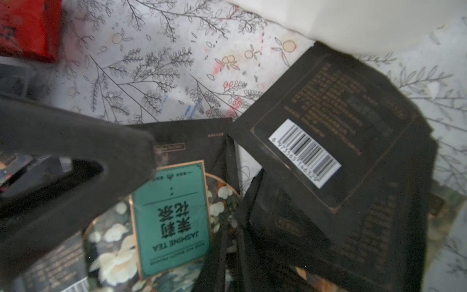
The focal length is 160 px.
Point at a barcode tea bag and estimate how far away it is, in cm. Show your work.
Position in the image: (331, 127)
Edge pixels: (282, 188), (390, 83)
Apparent size = sqrt((390 - 282)^2 + (188 - 83)^2) = 151 px
Real size: about 8.2 cm
Distance from the camera = focal length * real size / apparent size = 160 * 8.2 / 151 = 8.7 cm
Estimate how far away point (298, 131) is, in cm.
9.2
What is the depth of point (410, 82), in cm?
9.9
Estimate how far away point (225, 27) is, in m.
0.121
